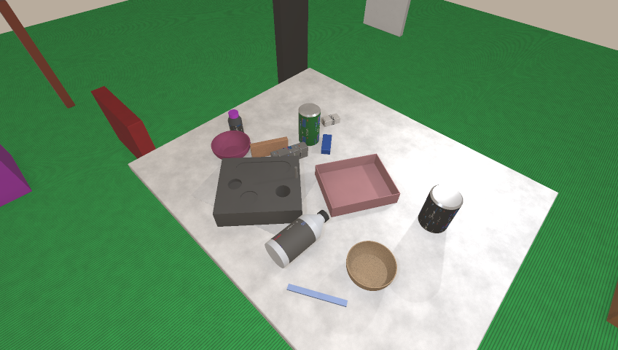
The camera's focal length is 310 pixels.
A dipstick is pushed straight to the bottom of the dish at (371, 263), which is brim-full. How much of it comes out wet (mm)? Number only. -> 39
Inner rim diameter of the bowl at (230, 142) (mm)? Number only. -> 108
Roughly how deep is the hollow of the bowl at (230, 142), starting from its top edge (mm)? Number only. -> 39
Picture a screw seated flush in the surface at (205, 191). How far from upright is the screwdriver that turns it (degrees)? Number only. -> 0
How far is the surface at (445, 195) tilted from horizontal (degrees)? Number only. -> 0
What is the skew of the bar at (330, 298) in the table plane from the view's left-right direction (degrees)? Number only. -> 16
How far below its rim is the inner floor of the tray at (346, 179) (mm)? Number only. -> 38
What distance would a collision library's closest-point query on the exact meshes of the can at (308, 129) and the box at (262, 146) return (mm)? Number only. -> 46
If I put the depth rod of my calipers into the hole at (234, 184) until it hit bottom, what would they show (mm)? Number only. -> 11
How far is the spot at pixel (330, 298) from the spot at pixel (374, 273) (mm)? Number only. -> 117
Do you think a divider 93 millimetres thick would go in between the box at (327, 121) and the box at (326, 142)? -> no
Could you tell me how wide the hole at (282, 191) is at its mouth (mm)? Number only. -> 38
